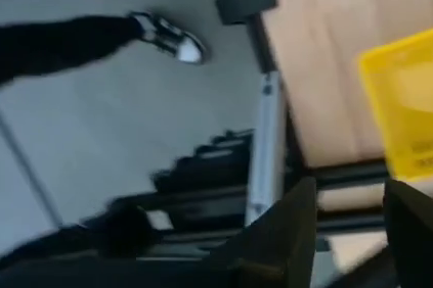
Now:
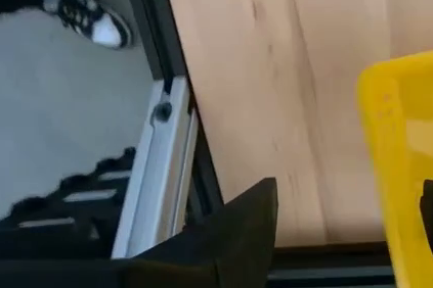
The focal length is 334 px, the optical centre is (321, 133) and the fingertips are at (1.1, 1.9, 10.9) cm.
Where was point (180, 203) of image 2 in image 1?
[282, 143]
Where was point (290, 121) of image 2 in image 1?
[333, 90]
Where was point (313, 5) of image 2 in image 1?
[341, 27]
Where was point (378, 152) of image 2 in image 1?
[376, 105]
